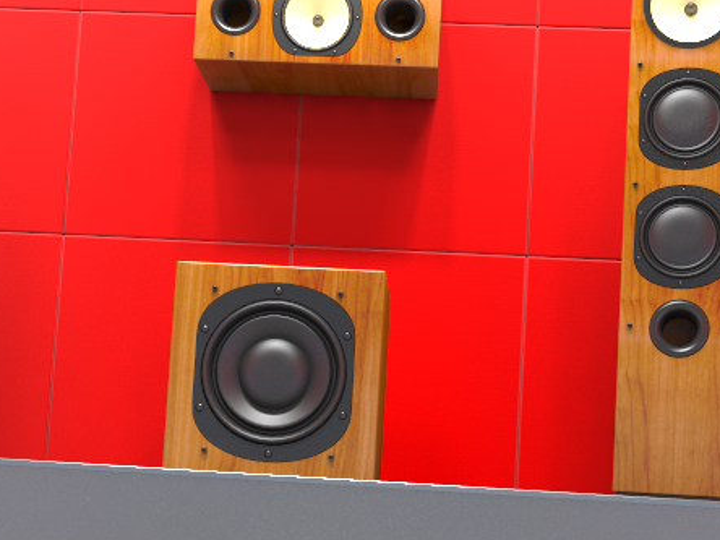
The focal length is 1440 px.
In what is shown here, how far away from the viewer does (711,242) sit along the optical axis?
2.51 m

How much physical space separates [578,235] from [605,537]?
999 millimetres

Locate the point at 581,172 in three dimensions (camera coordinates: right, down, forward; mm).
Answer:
(468, -205, 3081)

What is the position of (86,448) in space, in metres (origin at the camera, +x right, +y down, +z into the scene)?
(-0.58, 0.38, 3.04)

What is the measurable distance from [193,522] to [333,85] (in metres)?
1.16

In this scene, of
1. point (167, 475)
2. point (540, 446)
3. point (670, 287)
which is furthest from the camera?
point (540, 446)

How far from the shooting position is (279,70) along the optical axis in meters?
2.97

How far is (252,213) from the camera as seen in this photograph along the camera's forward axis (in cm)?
310

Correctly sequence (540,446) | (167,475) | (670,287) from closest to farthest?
(167,475)
(670,287)
(540,446)

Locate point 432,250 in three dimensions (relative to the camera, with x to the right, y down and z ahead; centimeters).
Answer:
(15, -4, 307)

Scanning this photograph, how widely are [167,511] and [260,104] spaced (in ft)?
3.86

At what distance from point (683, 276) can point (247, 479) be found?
2.77ft

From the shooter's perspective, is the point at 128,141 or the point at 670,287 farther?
the point at 128,141

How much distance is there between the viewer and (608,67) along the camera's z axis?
3114 mm

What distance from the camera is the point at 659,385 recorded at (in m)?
2.49

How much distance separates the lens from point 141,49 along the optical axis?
3168mm

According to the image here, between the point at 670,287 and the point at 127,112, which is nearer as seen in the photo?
the point at 670,287

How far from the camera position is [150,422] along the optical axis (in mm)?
3040

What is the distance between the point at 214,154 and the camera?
123 inches

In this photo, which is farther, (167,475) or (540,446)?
(540,446)

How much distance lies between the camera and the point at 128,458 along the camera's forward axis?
3.03 metres

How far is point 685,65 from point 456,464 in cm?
95

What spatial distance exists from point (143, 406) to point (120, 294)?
0.25 metres
